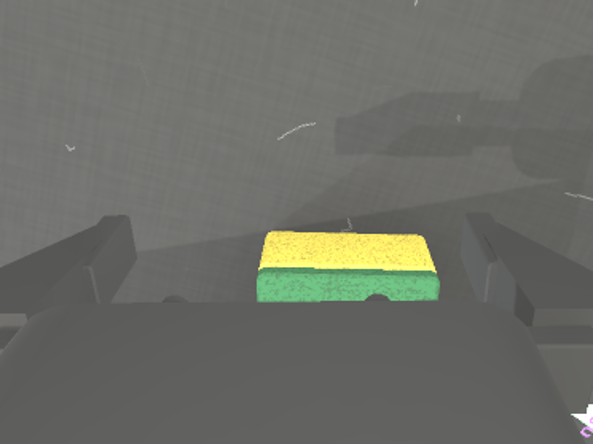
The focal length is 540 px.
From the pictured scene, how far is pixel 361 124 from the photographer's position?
0.650ft

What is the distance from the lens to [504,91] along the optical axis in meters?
0.189

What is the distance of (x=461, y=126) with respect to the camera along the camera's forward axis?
0.196 m

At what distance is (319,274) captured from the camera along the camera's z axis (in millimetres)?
190

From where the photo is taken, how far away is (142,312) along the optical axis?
85mm

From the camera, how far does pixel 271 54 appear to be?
0.188 metres

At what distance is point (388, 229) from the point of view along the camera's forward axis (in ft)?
0.713

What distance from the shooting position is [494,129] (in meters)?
0.196

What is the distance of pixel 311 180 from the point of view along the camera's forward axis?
8.24 inches
